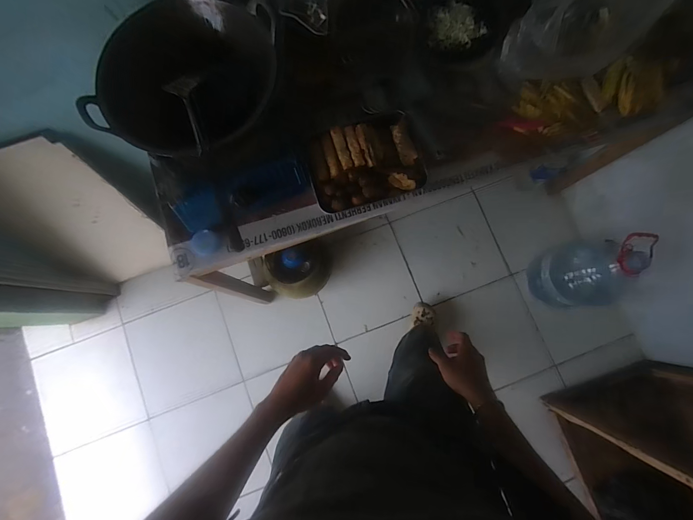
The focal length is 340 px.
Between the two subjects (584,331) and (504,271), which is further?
(504,271)

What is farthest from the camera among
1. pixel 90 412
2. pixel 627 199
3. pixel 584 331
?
pixel 90 412

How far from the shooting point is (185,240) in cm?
77.5

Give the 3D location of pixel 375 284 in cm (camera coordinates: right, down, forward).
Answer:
(12.7, 10.6, 146.9)

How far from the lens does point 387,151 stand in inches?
30.89

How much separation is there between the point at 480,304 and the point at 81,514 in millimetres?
1855

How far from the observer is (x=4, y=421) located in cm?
146.6

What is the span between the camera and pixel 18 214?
42.39 inches

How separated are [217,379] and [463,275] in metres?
1.14

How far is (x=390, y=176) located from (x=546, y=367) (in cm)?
110.7

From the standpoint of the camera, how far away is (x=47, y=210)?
110.8 centimetres

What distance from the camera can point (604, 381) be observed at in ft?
3.92

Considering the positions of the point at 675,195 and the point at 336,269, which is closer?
the point at 675,195

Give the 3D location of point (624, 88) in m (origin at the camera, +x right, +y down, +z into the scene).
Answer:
(0.663, -0.408, 0.809)

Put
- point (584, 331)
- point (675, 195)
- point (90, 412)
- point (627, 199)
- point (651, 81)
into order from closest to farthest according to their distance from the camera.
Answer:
point (651, 81) < point (675, 195) < point (627, 199) < point (584, 331) < point (90, 412)

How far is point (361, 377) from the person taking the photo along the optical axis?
1.41 meters

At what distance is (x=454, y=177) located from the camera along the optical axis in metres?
0.81

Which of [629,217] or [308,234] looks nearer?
[308,234]

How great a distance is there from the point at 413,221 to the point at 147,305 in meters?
1.22

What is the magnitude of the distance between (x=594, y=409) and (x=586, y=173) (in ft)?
2.77

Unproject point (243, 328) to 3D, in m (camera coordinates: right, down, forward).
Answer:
(-0.441, 0.292, 1.456)

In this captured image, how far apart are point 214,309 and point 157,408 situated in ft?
1.52

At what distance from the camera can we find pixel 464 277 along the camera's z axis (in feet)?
4.78
